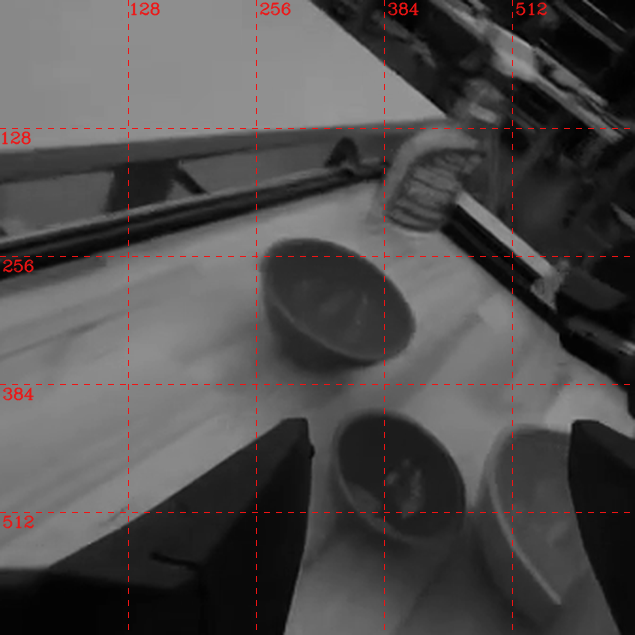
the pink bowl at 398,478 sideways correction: 1 cm to the left
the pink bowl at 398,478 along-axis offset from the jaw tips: 33 cm
